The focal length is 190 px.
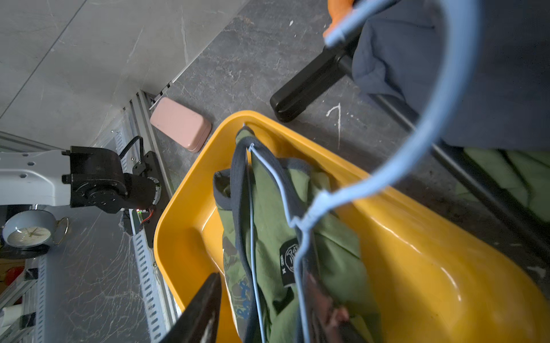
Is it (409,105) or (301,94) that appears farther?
(301,94)

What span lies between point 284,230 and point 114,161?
0.31 metres

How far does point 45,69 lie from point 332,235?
2.157ft

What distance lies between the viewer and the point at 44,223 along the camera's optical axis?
1.601 ft

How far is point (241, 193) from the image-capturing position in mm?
208

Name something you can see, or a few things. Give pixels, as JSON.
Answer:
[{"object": "blue hanger", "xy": [422, 138]}]

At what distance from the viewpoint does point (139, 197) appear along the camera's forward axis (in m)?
0.36

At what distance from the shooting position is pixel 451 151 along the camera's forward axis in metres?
0.20

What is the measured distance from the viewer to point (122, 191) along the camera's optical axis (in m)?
0.32

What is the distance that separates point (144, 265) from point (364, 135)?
444 millimetres

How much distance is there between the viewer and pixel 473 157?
7.72 inches

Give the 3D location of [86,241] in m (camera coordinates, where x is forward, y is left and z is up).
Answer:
(0.476, 0.442, -0.160)

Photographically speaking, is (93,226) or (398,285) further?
(93,226)

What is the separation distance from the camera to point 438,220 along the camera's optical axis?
158 millimetres

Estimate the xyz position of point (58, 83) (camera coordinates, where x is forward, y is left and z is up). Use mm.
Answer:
(452, 485, 195)

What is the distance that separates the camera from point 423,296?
0.20 meters

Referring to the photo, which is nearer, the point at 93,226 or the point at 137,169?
the point at 137,169

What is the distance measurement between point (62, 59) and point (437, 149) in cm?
70.5
